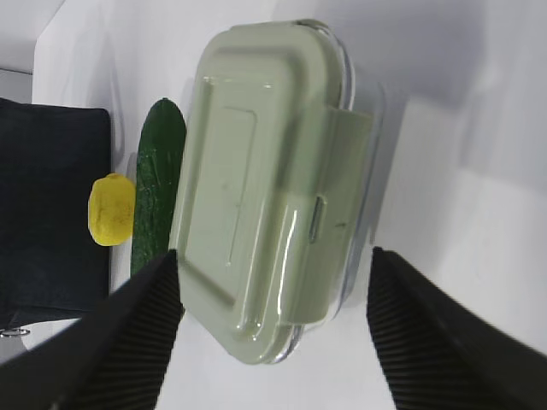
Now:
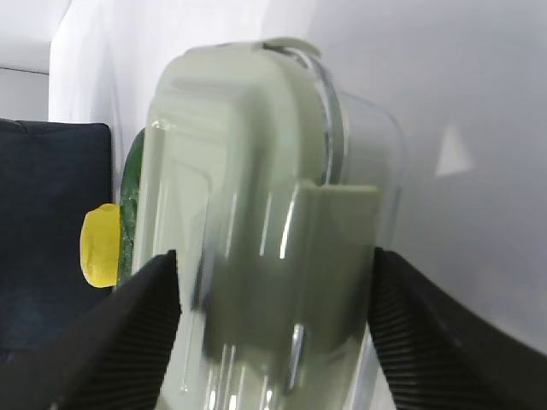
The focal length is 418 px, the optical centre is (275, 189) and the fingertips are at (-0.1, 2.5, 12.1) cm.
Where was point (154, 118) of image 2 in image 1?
[202, 75]
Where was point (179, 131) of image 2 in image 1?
[227, 83]
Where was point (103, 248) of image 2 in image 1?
[111, 209]
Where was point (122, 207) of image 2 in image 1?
[139, 165]
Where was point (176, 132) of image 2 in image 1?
[223, 85]
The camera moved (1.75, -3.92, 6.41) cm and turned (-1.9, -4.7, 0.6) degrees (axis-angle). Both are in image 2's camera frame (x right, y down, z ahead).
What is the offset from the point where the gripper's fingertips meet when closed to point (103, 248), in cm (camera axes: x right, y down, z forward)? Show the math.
Same point in image 1: (111, 209)
Lens distortion: small
Without the rotation = (111, 209) rotated by (1.9, 4.7, -0.6) degrees = (150, 196)
Disparity in y = 196 - 248 = -52 px
Pixels from centre = 196 - 189 = 7 px
Depth = (focal length * move down - pixels from centre * move ahead) / disparity = (418 * (-3.92) - 7 * 6.41) / (-52) = (-1638.56 - 44.87) / (-52) = -1683.43 / (-52) = 32.4 cm
Right of the camera ~ -13.1 cm
Down from the camera ~ 4.5 cm
Offset = (right, down, depth) - fingertips = (-13.1, 4.5, 32.4) - (-0.1, 2.5, 12.1) = (-13.0, 2.0, 20.3) cm
Between the fingers? no
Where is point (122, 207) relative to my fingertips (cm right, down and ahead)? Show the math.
Same point in image 1: (139, 165)
Lens distortion: small
Without the rotation = (139, 165) rotated by (1.9, 4.7, -0.6) degrees = (175, 153)
Disparity in y = 153 - 207 = -54 px
Pixels from centre = 153 - 189 = -36 px
Depth = (focal length * move down - pixels from centre * move ahead) / disparity = (418 * (-3.92) - (-36) * 6.41) / (-54) = (-1638.56 - (-230.76)) / (-54) = -1407.8 / (-54) = 26.1 cm
Right of the camera = (x - centre x) * depth / focal length = (122 - 275) * 26.1 / 418 = -9.6 cm
Down from the camera = (y - centre y) * depth / focal length = (207 - 189) * 26.1 / 418 = 1.1 cm
Offset = (right, down, depth) - fingertips = (-9.6, 1.1, 26.1) - (-0.1, 2.5, 12.1) = (-9.5, -1.4, 14.0) cm
Between the fingers? no
